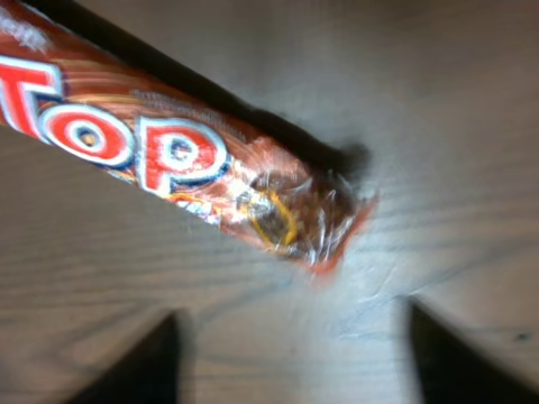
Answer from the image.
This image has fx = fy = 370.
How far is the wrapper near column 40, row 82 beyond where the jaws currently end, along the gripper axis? About 5.1 cm.
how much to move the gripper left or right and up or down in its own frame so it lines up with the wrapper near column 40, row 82 Left by 7.9 cm / up by 5.7 cm.
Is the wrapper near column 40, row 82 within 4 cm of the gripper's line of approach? No.
